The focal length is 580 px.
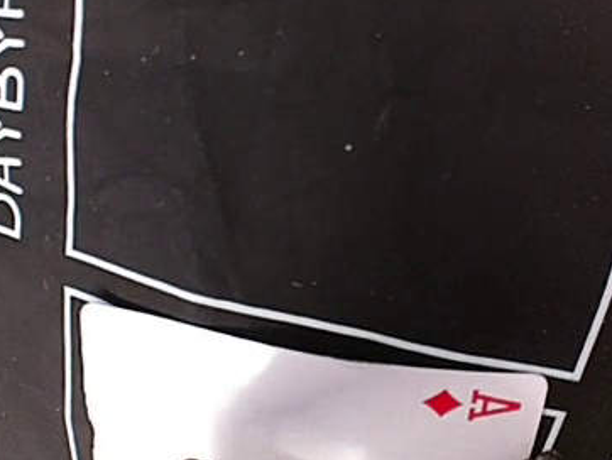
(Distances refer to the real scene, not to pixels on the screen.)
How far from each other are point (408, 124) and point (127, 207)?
5.0cm

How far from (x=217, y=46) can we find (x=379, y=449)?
0.07 metres

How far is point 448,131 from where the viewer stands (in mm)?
80

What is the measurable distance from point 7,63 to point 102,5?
0.083 ft

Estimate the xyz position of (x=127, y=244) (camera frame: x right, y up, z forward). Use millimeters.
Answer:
(-32, -3, 100)

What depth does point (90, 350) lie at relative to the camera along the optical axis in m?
0.11

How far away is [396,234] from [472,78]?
2.6 cm

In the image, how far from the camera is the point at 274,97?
0.09m

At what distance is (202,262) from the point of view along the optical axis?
97mm

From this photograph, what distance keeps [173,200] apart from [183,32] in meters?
0.03

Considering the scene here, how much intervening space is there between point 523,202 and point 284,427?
0.189 feet

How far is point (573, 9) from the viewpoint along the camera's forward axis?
0.230 ft

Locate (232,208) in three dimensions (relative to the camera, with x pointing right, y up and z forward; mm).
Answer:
(-12, 3, 92)

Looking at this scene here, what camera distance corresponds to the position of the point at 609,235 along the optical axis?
0.08 meters

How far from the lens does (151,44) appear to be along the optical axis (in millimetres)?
89

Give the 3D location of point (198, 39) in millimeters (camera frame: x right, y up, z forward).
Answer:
(-17, 30, 86)

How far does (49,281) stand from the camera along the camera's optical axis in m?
0.11

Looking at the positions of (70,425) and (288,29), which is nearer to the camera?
(288,29)

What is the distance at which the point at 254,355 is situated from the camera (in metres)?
0.10

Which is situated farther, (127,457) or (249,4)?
(127,457)

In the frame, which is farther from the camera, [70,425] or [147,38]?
[70,425]
